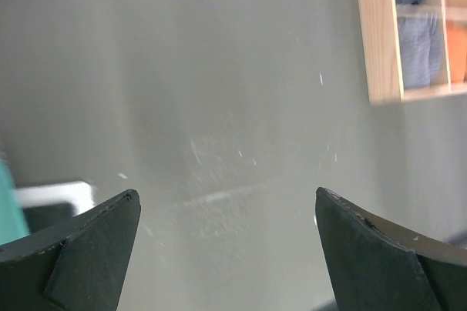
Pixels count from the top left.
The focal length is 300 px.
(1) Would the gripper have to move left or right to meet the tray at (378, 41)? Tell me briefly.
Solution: Right, judging by the image.
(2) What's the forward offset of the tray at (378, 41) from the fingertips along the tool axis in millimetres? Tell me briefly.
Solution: Roughly 305 mm ahead of the tips.
